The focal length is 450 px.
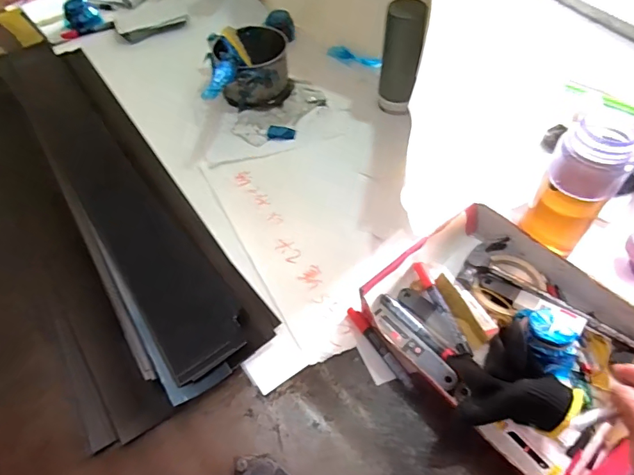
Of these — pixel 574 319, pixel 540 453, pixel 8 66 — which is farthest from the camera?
pixel 8 66

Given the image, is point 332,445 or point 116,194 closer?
point 332,445

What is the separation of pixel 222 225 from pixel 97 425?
306 millimetres

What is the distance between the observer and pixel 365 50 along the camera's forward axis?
1011mm

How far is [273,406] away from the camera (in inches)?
20.98

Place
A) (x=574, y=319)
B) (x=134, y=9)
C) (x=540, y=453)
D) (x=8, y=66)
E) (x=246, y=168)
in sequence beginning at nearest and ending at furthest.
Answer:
(x=540, y=453) < (x=574, y=319) < (x=246, y=168) < (x=8, y=66) < (x=134, y=9)

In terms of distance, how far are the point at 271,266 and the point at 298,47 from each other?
547mm

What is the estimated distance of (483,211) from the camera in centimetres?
63.2

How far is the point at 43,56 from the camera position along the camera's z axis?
0.989 meters

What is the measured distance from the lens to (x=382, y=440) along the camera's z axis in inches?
19.74

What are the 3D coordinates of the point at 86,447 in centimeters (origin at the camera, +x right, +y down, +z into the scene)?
(-25.9, 23.6, 50.7)

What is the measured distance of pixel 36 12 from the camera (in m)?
1.102

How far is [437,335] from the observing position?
0.550m

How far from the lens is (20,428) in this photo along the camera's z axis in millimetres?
522

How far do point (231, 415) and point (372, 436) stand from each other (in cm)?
16.4

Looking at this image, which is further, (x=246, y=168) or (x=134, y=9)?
(x=134, y=9)

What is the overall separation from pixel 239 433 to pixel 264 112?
566 mm

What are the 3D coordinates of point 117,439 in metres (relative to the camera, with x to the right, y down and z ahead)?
(-0.228, 0.231, 0.516)

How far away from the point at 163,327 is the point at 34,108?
55.1 cm

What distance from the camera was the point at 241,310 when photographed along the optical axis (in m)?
0.582

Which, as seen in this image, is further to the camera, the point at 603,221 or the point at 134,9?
the point at 134,9

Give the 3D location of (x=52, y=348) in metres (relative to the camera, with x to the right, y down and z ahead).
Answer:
(-0.335, 0.141, 0.571)

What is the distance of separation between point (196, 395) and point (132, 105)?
23.36 inches
